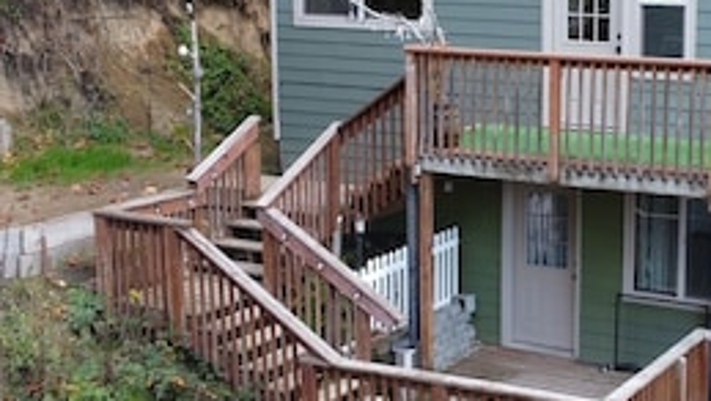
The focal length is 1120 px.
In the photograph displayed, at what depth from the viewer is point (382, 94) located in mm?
11438

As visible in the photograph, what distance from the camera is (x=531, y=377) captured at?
11.4m

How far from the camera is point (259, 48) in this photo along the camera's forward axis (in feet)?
56.8

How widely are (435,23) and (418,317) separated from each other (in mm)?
3106

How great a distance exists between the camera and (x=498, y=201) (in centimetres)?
1202

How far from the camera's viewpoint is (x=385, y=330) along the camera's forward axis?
9.74m

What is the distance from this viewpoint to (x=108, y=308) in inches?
391

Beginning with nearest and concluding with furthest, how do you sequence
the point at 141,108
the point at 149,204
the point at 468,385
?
the point at 468,385, the point at 149,204, the point at 141,108

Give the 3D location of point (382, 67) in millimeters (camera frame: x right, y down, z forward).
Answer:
(311, -1460, 12369)

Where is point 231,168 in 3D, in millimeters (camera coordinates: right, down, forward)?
(-1162, -317, 11252)

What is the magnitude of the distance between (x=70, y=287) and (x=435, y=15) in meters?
4.59

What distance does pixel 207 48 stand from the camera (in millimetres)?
16527

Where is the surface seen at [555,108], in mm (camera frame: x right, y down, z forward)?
(1675, -767, 9273)

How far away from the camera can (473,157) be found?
9900 millimetres

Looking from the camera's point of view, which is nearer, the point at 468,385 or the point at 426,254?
the point at 468,385

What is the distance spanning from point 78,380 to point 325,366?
1.87 meters

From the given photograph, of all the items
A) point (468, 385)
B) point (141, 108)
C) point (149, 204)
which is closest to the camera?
point (468, 385)

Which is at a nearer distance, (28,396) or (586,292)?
(28,396)

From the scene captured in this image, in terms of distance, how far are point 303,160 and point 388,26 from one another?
6.43 ft

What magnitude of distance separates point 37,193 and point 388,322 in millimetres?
5155

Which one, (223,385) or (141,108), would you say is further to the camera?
(141,108)

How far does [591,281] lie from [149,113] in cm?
684

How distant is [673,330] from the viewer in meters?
11.2
